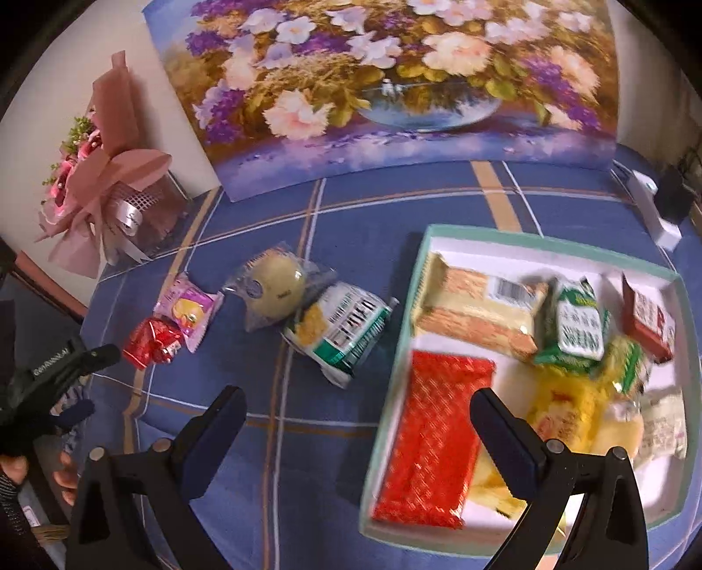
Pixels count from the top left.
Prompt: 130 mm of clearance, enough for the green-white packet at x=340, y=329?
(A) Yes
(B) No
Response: A

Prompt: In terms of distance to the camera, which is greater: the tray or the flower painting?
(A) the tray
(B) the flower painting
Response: B

